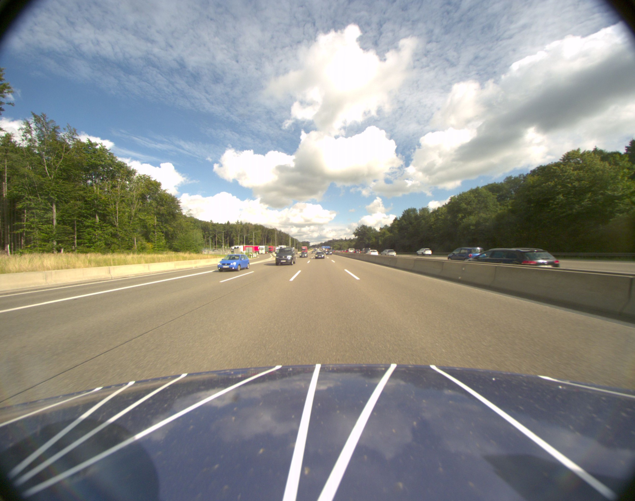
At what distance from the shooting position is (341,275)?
14.3m

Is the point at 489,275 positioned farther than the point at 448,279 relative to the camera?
No

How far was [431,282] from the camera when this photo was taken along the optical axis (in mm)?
10373

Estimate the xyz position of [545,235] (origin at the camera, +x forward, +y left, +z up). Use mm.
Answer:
(34117, -34648, 2603)

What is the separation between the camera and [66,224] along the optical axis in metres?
39.4

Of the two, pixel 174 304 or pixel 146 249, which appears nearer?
pixel 174 304

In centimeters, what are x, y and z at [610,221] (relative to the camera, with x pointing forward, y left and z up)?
(2611, -3417, 370)

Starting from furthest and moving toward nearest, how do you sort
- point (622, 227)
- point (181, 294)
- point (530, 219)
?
point (530, 219) → point (622, 227) → point (181, 294)

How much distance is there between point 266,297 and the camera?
26.7ft

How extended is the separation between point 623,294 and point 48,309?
15.3 m

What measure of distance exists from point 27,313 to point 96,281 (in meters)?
8.91

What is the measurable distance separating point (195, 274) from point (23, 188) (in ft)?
149

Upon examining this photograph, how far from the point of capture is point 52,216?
3682cm

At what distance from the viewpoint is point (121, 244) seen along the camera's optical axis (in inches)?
1958

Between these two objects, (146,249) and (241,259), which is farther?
(146,249)

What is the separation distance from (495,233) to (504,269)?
143 feet

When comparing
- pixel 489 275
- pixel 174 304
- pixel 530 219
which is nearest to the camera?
pixel 174 304

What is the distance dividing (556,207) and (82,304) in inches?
1868

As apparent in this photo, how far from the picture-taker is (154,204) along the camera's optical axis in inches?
2586

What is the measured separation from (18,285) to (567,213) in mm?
50778

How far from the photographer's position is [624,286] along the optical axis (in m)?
4.67

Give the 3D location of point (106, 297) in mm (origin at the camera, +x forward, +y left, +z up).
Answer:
(8826, 8407, -1771)

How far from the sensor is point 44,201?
35.8 metres
